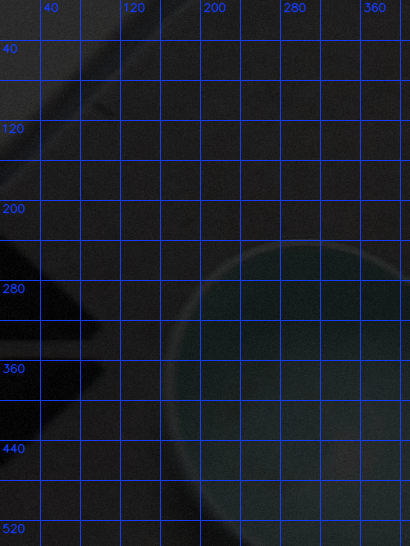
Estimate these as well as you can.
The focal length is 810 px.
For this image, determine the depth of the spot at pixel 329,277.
30.5cm

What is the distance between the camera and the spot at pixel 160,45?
38.1cm

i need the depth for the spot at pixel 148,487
29.8cm

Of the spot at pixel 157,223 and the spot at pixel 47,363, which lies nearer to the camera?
the spot at pixel 47,363

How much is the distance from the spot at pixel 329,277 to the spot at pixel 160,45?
14.5cm

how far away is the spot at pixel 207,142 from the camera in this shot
36.8cm

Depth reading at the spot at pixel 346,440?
31.9cm

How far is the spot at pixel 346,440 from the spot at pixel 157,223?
11.9cm

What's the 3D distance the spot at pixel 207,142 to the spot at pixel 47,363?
27.3cm

